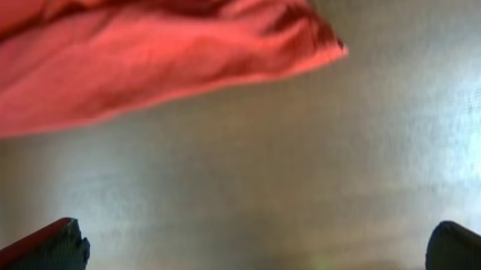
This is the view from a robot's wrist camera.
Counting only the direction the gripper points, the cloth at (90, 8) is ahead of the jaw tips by 221 mm.
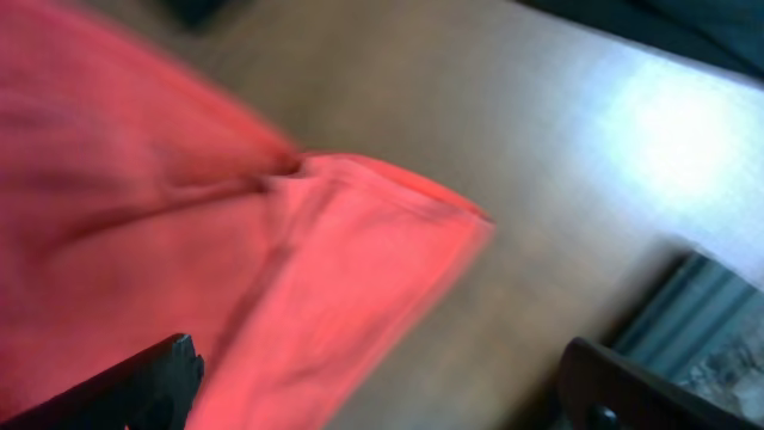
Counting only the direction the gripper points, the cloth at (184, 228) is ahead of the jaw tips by 170 mm.
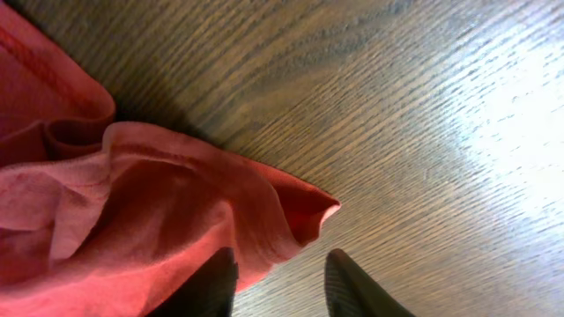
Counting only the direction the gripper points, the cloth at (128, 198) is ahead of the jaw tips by 13 mm.
